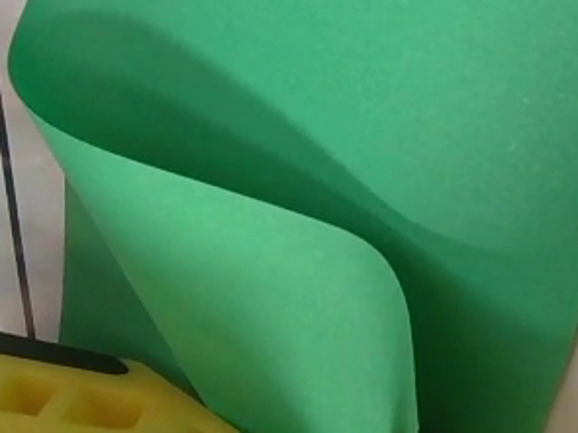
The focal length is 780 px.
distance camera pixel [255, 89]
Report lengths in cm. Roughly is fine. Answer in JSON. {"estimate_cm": 10}
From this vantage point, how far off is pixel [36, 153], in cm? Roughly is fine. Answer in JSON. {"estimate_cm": 15}
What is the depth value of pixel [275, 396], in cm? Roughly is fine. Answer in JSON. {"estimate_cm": 10}
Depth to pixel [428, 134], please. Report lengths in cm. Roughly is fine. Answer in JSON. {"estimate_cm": 8}
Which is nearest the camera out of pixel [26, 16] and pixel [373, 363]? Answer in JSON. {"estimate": "pixel [373, 363]"}
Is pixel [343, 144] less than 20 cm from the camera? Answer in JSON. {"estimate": true}
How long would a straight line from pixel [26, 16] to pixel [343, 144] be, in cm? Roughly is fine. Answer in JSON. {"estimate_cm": 7}
